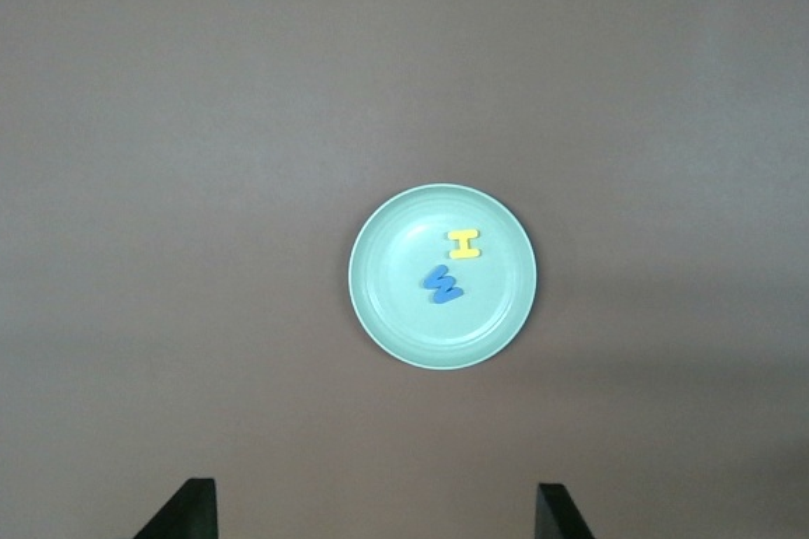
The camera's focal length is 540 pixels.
What lateral offset do the fingertips have to make up to be aligned with the mint green plate at pixel (433, 328)? Roughly is fine. Write numbers in words.
Three centimetres right.
